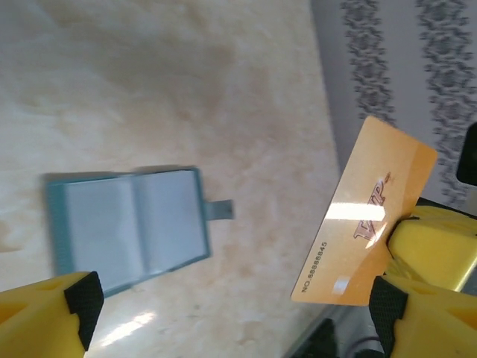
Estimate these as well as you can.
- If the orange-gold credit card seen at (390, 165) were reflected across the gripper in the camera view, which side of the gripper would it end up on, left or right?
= left
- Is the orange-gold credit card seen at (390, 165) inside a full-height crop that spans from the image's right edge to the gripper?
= yes
